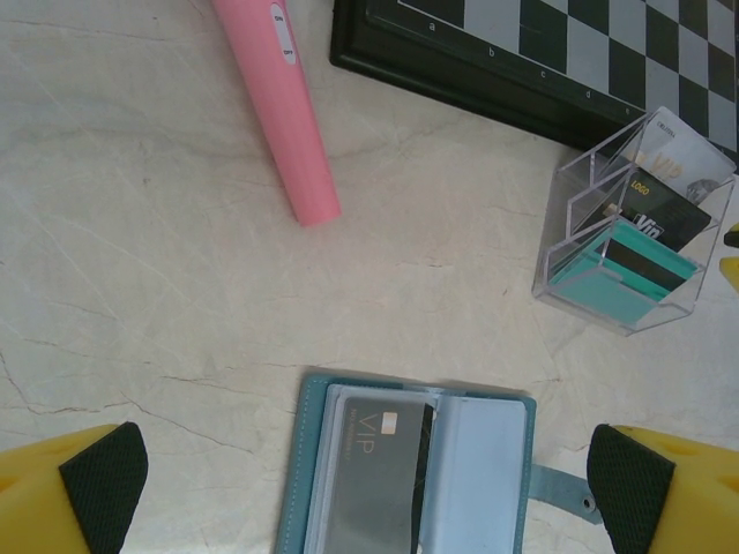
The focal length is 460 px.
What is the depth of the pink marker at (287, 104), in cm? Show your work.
Actual span ≈ 2.6 cm
Endpoints: (257, 116), (308, 96)
Apparent span = √((308 - 257)² + (116 - 96)²) = 55 px
Distance = focal length × actual span / apparent span = 460 × 2.6 / 55 = 21.7 cm
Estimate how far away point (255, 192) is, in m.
0.22
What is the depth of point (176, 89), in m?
0.21
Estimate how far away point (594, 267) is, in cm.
27.7
